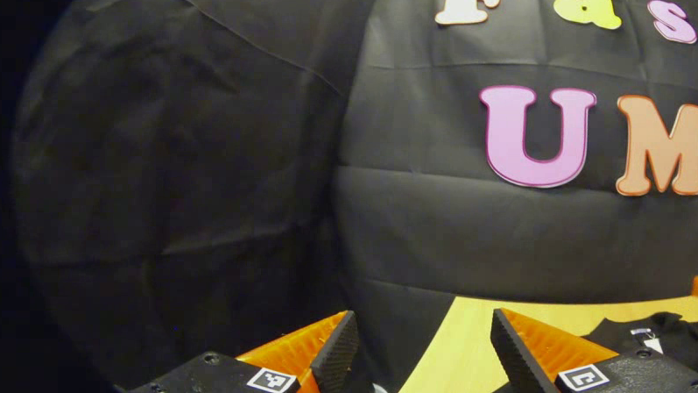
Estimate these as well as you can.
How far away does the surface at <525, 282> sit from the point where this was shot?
~0.584 m
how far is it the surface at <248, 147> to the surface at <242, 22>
~0.253 m
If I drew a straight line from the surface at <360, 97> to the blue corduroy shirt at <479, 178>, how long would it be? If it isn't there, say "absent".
absent
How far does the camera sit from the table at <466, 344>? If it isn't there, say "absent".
~0.414 m
